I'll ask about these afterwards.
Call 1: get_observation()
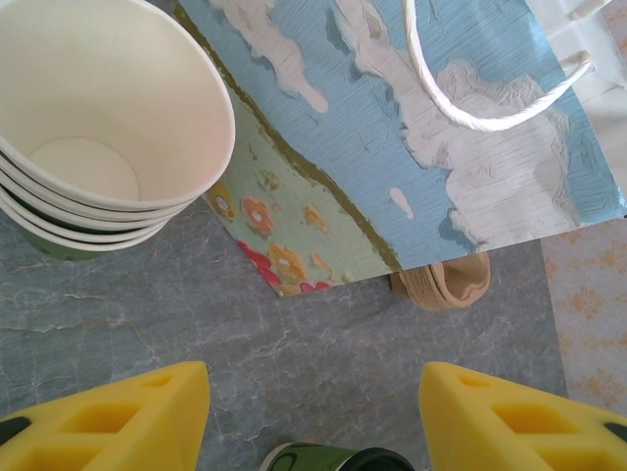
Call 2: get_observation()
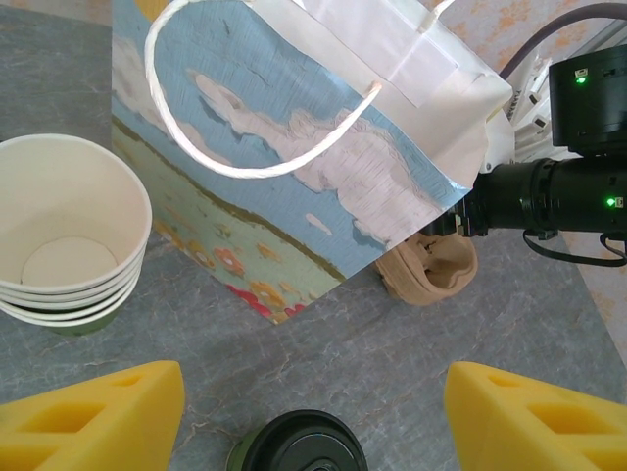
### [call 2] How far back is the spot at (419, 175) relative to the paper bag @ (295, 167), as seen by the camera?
0.036 m

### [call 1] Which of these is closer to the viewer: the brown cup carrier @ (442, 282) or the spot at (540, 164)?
the spot at (540, 164)

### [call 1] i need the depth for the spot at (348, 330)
0.398 m

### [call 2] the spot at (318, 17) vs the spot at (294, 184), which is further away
the spot at (318, 17)

